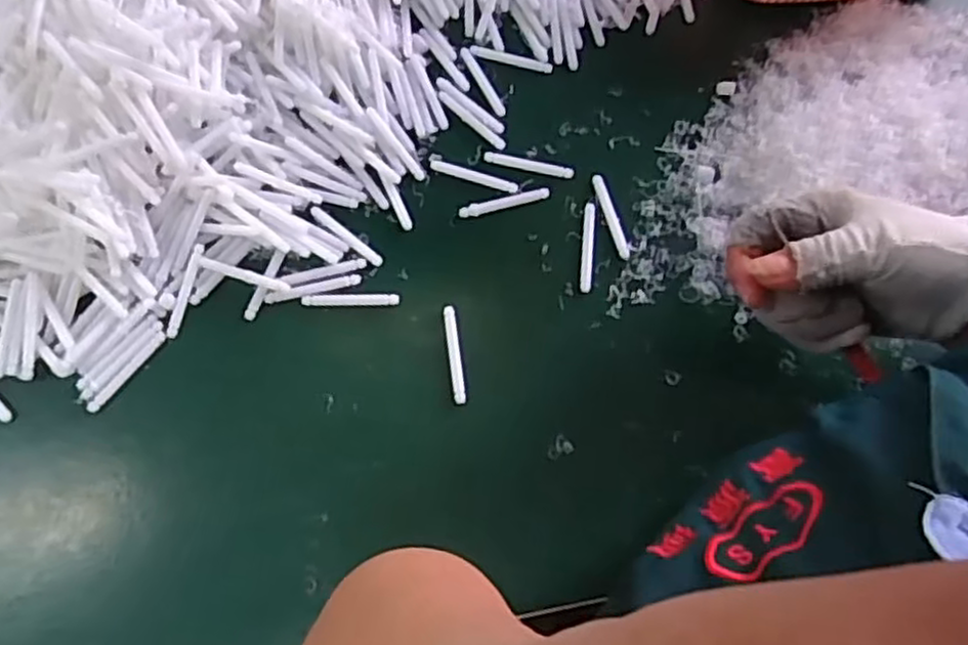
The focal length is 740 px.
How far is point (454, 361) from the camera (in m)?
0.45
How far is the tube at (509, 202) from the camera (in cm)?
48.5
